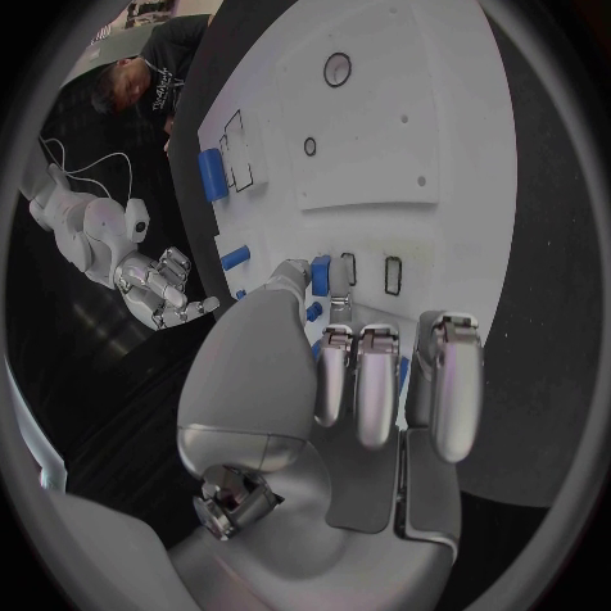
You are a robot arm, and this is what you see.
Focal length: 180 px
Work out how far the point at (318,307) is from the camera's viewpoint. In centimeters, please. Estimated at 19 cm.
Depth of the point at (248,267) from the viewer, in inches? Depth: 10 in.
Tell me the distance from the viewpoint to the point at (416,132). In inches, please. About 3 in from the camera.
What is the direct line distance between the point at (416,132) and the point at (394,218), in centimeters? Straight line: 5 cm.
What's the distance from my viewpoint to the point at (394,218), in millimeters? 104 mm.
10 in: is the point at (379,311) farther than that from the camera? Nope
